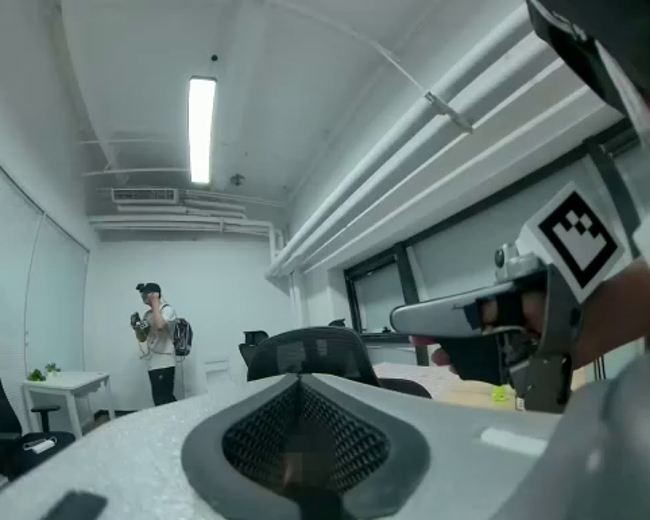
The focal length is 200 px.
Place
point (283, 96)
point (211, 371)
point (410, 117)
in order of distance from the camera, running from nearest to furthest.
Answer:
1. point (410, 117)
2. point (283, 96)
3. point (211, 371)

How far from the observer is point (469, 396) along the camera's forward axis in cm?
71.5

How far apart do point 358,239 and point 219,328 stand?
2326mm

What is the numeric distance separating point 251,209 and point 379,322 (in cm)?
268.5

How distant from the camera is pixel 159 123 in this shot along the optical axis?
1.641 m

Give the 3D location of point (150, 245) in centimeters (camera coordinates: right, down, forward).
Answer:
(-267.9, -26.6, 250.2)

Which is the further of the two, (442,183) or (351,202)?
(351,202)

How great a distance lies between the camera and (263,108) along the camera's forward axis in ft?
6.281

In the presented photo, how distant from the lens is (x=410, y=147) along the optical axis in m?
1.153

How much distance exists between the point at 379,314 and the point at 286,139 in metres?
2.443

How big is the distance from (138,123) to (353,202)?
254.0cm

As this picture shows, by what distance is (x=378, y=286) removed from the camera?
92.72 inches

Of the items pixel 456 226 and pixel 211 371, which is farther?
pixel 211 371

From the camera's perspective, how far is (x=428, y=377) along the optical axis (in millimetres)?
1068

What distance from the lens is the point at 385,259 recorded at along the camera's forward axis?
2.212 m

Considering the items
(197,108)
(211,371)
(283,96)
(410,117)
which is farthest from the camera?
(211,371)

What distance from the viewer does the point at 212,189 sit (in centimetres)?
284.2

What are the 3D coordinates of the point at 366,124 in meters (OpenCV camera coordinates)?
(0.427, -1.339, 1.840)

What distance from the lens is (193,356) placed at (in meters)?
2.342

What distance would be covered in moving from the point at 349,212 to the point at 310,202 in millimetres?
1185

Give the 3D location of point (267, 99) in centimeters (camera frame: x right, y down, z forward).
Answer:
(-55.8, -172.6, 181.8)

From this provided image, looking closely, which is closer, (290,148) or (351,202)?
(351,202)

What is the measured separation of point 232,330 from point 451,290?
2833 millimetres
